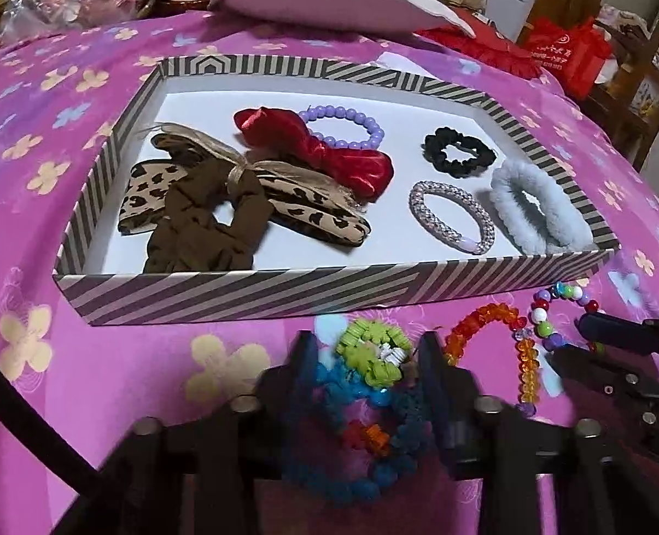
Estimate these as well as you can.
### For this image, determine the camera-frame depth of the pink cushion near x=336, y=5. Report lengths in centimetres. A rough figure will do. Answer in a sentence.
I'd estimate 37 centimeters.

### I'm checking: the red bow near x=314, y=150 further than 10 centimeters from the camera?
Yes.

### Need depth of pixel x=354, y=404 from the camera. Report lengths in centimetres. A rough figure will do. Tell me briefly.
Roughly 13 centimeters from the viewpoint.

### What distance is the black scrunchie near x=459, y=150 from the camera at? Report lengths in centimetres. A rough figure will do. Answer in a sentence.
I'd say 27 centimeters.

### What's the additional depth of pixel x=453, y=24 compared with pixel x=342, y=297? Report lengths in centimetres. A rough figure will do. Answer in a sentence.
It's 27 centimeters deeper.

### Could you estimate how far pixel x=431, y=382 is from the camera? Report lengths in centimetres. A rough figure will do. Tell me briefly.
9 centimeters.

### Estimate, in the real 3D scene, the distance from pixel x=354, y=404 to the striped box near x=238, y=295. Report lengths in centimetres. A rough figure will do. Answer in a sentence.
The distance is about 6 centimeters.

